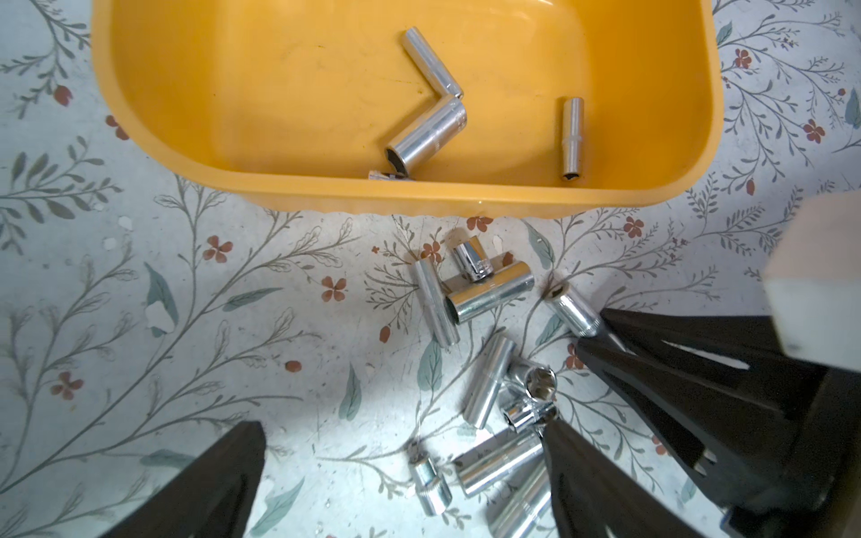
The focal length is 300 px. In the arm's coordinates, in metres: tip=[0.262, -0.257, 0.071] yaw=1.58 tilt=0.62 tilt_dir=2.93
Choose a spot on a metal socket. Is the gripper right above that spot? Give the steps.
Metal socket: at (490, 293)
Where the gripper would land: (393, 384)
Error right in the picture ~ 0.051 m
Error up in the picture ~ 0.045 m
Picture right, in the arm's axes = (cos(yaw), sin(yaw)) = (cos(1.58), sin(1.58)) = (-0.009, 1.000)
Picture up, in the arm's axes = (-sin(yaw), cos(yaw)) = (-1.000, -0.009)
Move = error right * picture right + error up * picture up = 0.051 * (-0.009, 1.000) + 0.045 * (-1.000, -0.009) = (-0.045, 0.051) m
New position = tip + move = (0.262, -0.257) + (-0.045, 0.051) = (0.217, -0.206) m
Distance to move = sqrt((-0.045)**2 + 0.051**2) = 0.068 m
Lined up (within 0.02 m)? 0.068 >= 0.02, so no
